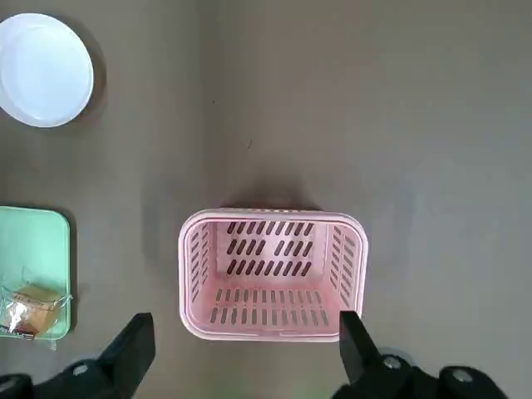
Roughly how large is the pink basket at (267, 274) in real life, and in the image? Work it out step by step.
True size ≈ 27.5 cm
Edges: (179, 273), (364, 277)
Apparent size = √((364 − 179)² + (277 − 273)²) = 185 px
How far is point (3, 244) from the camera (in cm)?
61.5
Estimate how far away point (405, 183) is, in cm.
60.3
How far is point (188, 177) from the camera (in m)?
0.598
